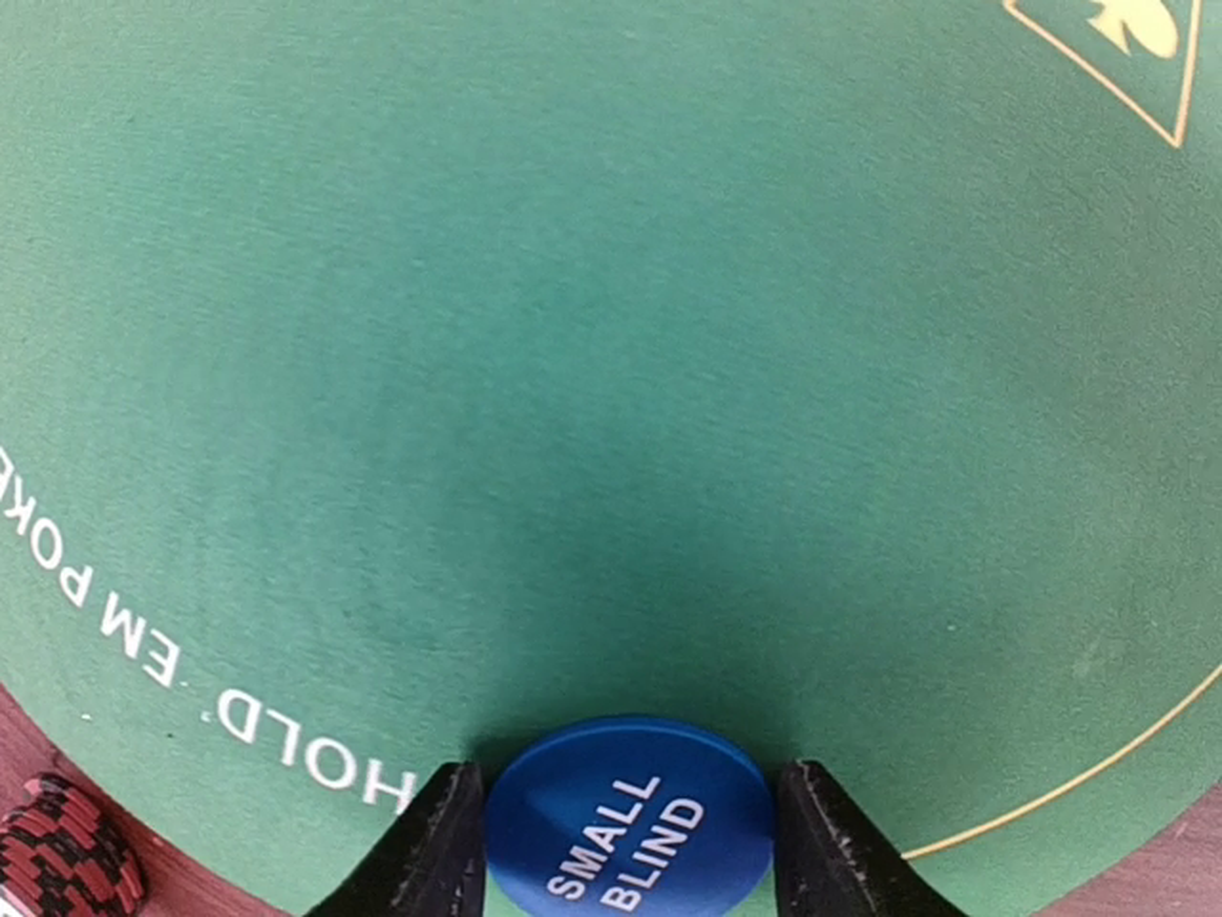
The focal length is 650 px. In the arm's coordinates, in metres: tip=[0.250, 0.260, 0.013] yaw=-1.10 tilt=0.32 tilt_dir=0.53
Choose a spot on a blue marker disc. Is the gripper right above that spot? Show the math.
Blue marker disc: at (627, 835)
Going straight down, the gripper lands at: (630, 801)
Error right in the image ≈ 0.000 m
Error up in the image ≈ -0.003 m
Image right, in the arm's axes = (cos(yaw), sin(yaw)) = (cos(-1.10), sin(-1.10)) = (0.454, -0.891)
Image up, in the arm's axes = (-sin(yaw), cos(yaw)) = (0.891, 0.454)
Move = error right · image right + error up · image up = 0.000 · (0.454, -0.891) + (-0.003) · (0.891, 0.454) = (-0.003, -0.001) m
New position = tip + move = (0.250, 0.260) + (-0.003, -0.001) = (0.247, 0.259) m
Distance to move = √((-0.003)² + (-0.001)²) = 0.003 m
Lined up (within 0.02 m)? 0.003 < 0.02, so yes
